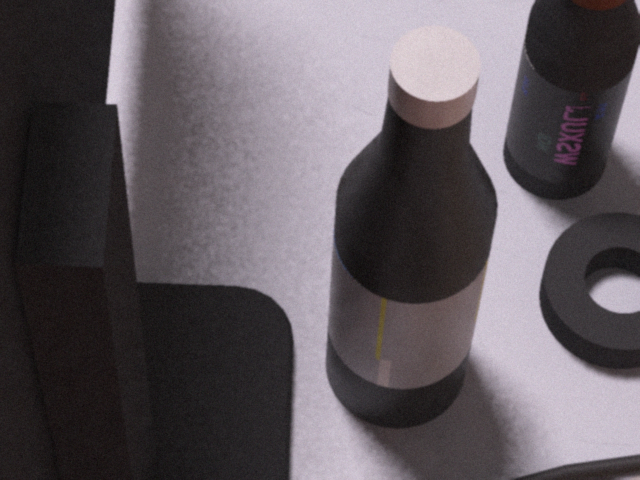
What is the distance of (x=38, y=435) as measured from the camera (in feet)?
2.23

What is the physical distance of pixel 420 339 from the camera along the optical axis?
2.653ft

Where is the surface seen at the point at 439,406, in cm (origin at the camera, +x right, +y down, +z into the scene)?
(5.0, 6.9, 87.6)

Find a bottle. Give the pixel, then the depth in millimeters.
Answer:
(411, 241), 751 millimeters

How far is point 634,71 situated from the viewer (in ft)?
3.19

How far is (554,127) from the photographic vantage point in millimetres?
887

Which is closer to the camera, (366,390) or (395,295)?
(395,295)

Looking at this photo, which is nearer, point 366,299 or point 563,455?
point 366,299

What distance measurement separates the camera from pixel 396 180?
0.74 metres

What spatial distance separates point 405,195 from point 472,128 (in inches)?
8.79

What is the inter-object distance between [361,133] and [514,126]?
76mm

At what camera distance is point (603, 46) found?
840 mm

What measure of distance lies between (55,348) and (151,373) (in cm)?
23.5

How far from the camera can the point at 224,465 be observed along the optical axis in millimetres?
862

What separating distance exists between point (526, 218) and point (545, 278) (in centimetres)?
4.5

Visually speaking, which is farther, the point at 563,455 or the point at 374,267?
the point at 563,455

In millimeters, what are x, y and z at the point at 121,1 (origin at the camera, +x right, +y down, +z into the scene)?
(-93, -112, 984)

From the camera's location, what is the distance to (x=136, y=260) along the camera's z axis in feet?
3.01
